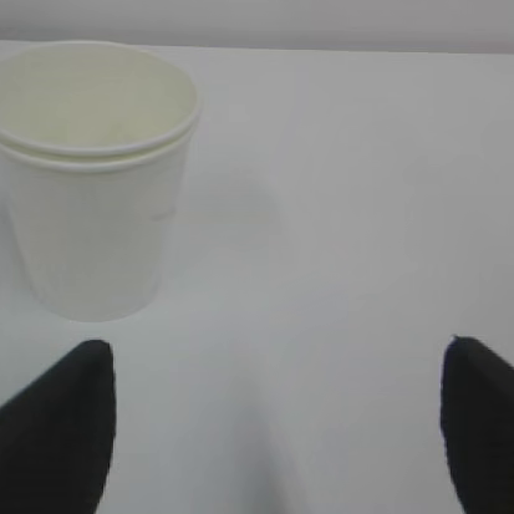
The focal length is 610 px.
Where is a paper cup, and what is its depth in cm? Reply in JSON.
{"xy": [87, 125], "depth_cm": 23.3}
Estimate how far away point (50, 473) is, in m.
0.087
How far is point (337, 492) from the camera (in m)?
0.202
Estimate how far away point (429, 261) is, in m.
0.298
